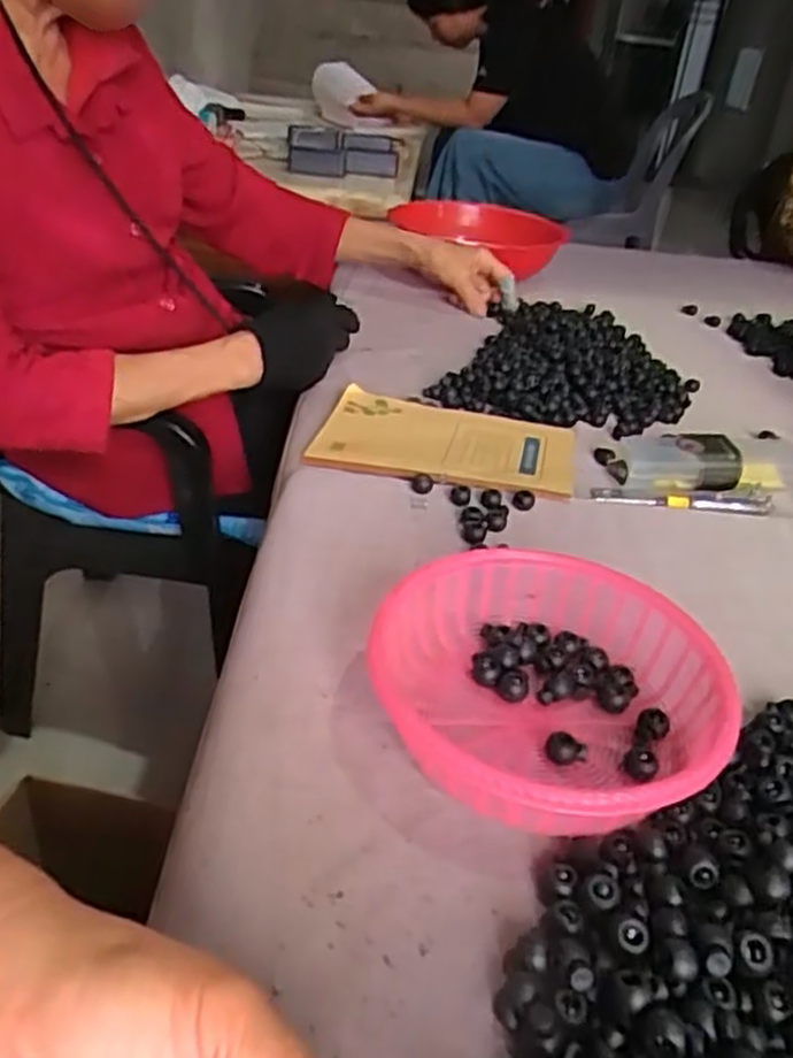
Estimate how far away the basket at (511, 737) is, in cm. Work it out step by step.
Edge pixels: (374, 691), (739, 691)
Physical size ≈ 17.9 cm
Size in the image = 739 − 374 = 365 px
Focal length ≈ 830 px
Distance = focal length × physical size / size in the image = 830 × 17.9 / 365 = 40.7 cm
